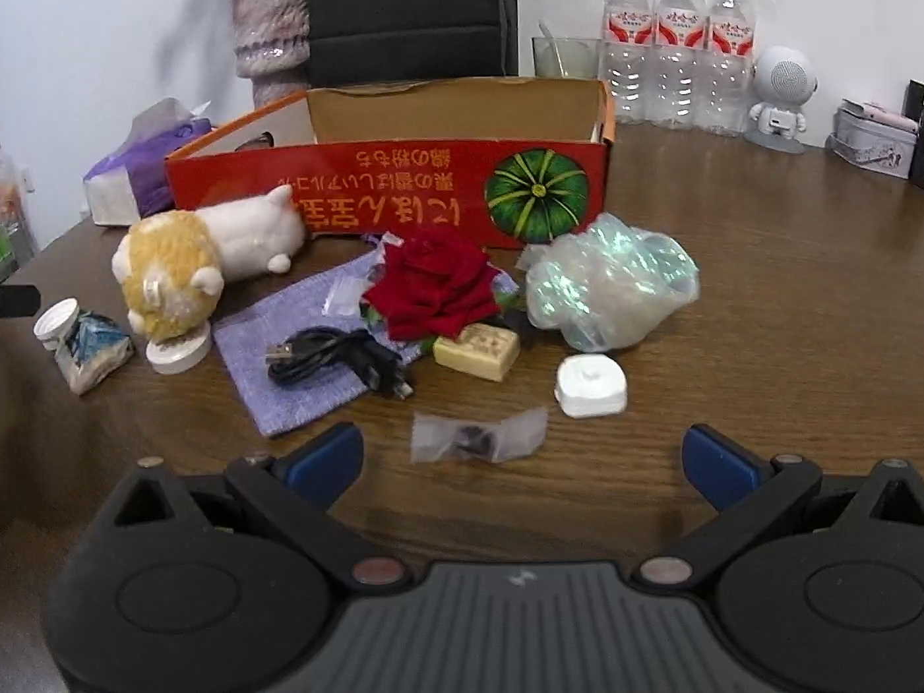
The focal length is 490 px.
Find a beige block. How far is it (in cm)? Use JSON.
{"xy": [478, 352], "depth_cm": 20.1}
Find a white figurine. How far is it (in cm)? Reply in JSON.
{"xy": [780, 103], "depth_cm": 50.9}
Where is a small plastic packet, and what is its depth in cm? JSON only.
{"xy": [478, 434], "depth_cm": 16.7}
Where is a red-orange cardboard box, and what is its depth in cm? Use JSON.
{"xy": [391, 186], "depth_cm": 27.8}
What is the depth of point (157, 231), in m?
0.19
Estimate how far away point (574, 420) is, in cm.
18.6
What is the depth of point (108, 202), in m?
0.35
